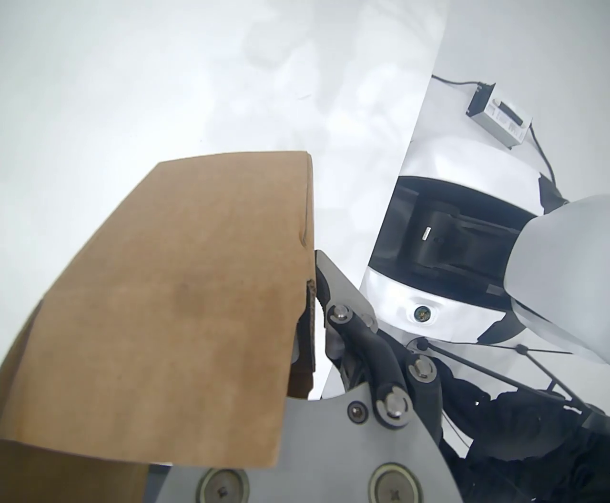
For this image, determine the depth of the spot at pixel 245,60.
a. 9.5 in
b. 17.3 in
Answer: a
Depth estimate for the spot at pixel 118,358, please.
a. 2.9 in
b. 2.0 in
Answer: b
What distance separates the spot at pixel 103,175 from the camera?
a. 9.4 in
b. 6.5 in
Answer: a
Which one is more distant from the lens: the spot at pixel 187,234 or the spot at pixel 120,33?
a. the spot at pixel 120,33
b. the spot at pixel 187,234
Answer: a
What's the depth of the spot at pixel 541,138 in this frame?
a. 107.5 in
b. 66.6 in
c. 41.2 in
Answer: c
